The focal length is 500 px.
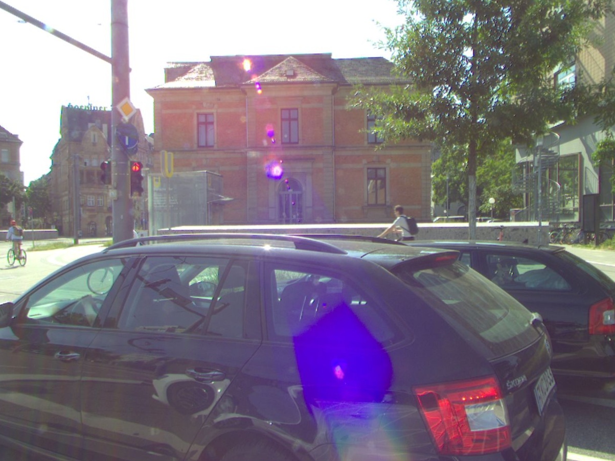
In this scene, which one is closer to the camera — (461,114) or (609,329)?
(609,329)

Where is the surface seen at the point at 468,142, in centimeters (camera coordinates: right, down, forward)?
(238, -125, 749)

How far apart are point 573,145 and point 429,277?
34802 millimetres

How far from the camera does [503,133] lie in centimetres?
722

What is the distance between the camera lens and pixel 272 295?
155 inches

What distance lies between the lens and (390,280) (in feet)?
6.65

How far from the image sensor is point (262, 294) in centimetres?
390

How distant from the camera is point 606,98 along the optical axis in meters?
6.59

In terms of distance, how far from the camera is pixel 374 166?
1421 inches

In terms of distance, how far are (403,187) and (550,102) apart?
2975 cm

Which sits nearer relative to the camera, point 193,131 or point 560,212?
point 560,212

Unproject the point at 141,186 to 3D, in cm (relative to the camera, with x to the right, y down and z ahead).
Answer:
(-392, -100, 1178)

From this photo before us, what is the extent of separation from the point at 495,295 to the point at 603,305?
7.60ft

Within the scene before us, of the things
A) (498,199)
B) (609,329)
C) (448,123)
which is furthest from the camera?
(498,199)

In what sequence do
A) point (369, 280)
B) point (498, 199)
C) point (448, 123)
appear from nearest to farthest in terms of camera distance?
point (369, 280), point (448, 123), point (498, 199)

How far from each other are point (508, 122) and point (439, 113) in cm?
97

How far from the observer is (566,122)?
643cm

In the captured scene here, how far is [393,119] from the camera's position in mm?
8562

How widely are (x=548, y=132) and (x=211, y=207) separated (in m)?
21.8

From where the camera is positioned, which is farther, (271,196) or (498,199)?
(498,199)

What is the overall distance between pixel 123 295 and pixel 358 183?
111 ft

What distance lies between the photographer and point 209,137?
37071 mm

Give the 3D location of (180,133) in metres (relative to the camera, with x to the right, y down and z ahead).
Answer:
(-9.23, -6.80, 36.46)
